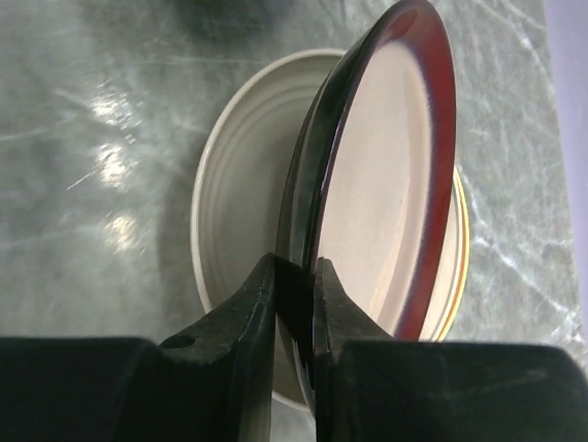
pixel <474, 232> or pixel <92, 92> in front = Pixel <92, 92>
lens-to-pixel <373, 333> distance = 0.082 m
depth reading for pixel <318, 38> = 0.269 m
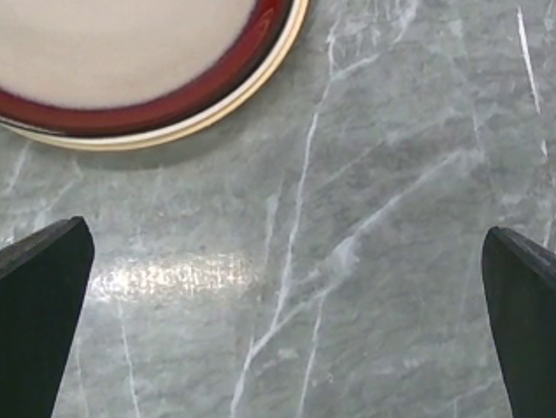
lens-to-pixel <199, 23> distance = 0.342 m
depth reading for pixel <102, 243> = 0.344 m
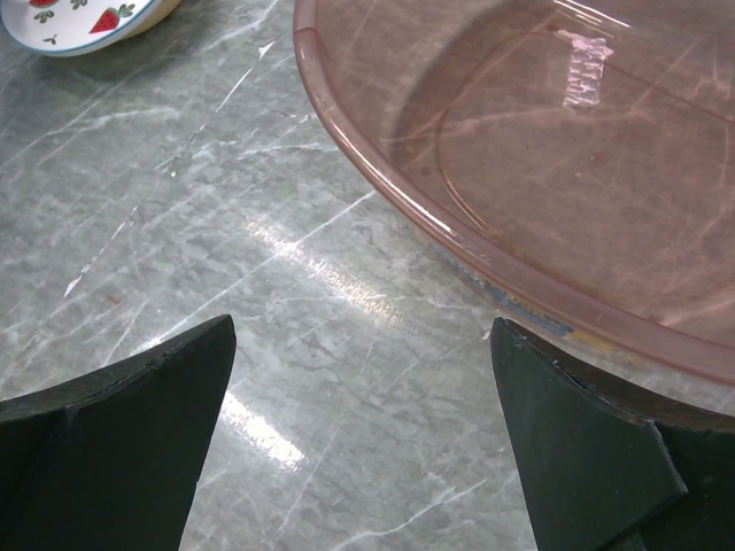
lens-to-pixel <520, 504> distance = 0.300 m
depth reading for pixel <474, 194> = 0.375 m
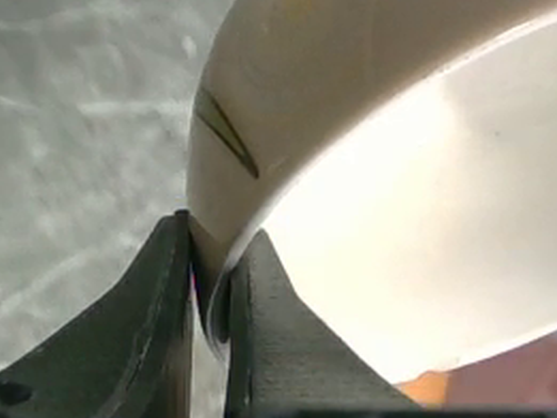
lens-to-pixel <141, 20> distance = 0.360 m
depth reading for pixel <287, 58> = 0.116 m
